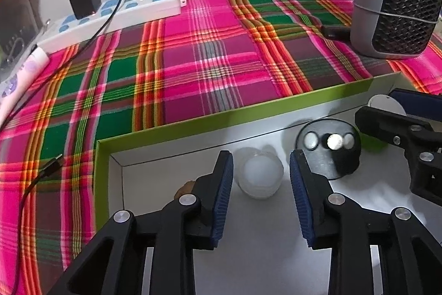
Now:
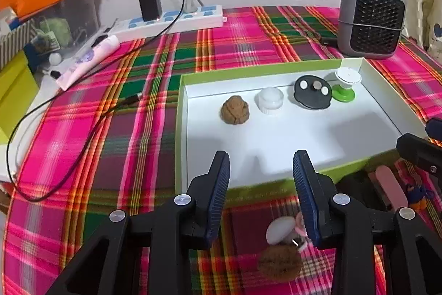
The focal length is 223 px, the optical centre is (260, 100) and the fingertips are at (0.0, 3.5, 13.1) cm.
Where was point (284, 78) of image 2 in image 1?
[276, 121]
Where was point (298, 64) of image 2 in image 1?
[301, 96]
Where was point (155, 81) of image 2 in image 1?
[80, 127]
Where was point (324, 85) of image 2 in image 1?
[347, 132]
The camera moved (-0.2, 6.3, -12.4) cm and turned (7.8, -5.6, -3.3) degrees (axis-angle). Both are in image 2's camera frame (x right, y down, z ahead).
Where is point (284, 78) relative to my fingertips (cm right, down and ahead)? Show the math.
Same point in image 1: (276, 121)
Lens distortion: small
Corrected for the turn = (276, 121) rotated by (-7.8, 5.6, 3.3) degrees = (297, 154)
Disparity in y = 154 - 78 = 76 px
Pixels from centre = 154 - 100 = 54 px
Depth = (focal length * move down - pixels from centre * move ahead) / disparity = (223 * 6.3 - 54 * (-12.4)) / 76 = (1404.9 - (-669.6)) / 76 = 2074.5 / 76 = 27.3 cm
Right of the camera = (x - centre x) * depth / focal length = (284 - 260) * 27.3 / 223 = 2.9 cm
Down from the camera = (y - centre y) * depth / focal length = (78 - 100) * 27.3 / 223 = -2.7 cm
Offset = (right, down, depth) - fingertips = (2.9, -2.7, 27.3) - (0.0, 3.5, 13.1) = (2.9, -6.2, 14.2) cm
Between the fingers? no
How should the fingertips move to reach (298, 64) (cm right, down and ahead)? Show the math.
Same point in image 1: (301, 96)
Lens distortion: small
Corrected for the turn = (301, 96) rotated by (-7.8, 5.6, 3.3) degrees = (324, 130)
Disparity in y = 130 - 64 = 66 px
Pixels from centre = 130 - 100 = 30 px
Depth = (focal length * move down - pixels from centre * move ahead) / disparity = (223 * 6.3 - 30 * (-12.4)) / 66 = (1404.9 - (-372)) / 66 = 1776.9 / 66 = 26.9 cm
Right of the camera ≈ 4.7 cm
Down from the camera ≈ -4.4 cm
Offset = (right, down, depth) - fingertips = (4.7, -4.4, 26.9) - (0.0, 3.5, 13.1) = (4.7, -7.9, 13.8) cm
Between the fingers? no
